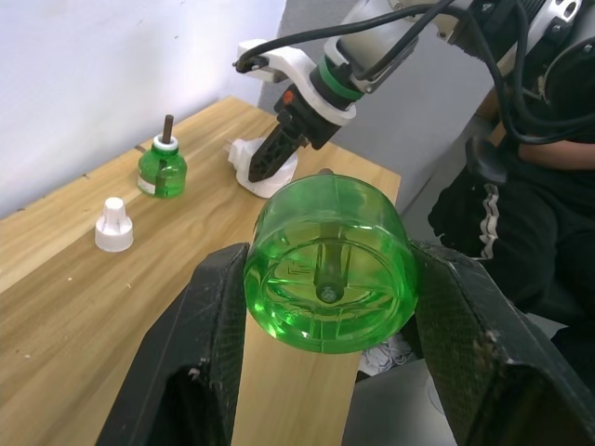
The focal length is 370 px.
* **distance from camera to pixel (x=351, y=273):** 0.090 metres
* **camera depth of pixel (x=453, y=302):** 0.071 metres
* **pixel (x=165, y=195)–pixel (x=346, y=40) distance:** 0.202 metres
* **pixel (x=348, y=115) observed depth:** 0.315 metres
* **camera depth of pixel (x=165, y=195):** 0.338 metres
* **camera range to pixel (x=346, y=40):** 0.269 metres
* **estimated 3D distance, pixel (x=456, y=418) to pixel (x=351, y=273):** 0.037 metres
